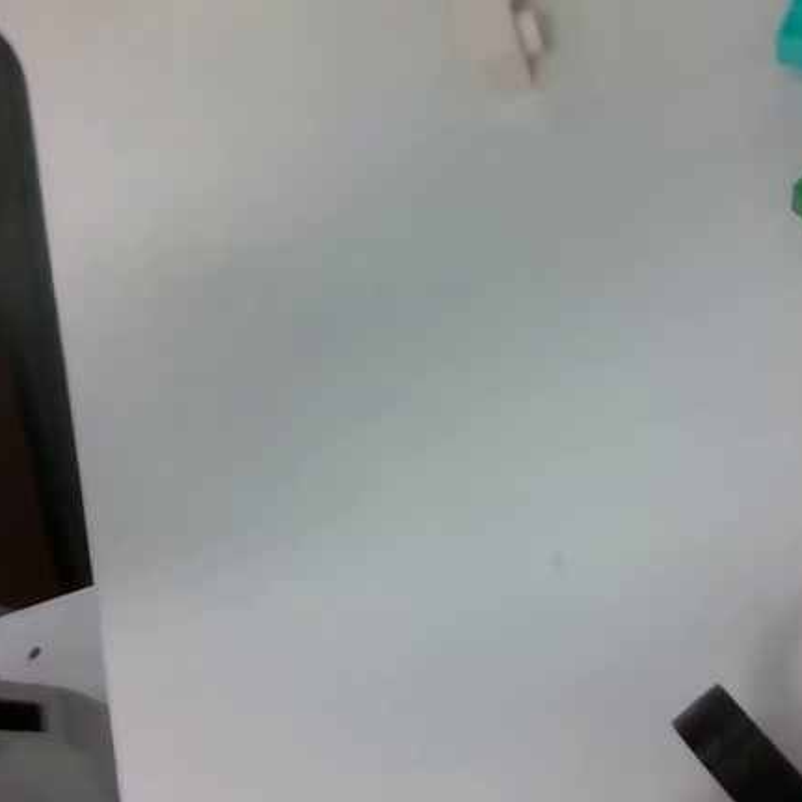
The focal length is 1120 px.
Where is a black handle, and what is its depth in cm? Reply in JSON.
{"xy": [715, 726], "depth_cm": 19.0}
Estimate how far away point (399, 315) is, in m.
0.254
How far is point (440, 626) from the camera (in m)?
0.232
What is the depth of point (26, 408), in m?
1.205
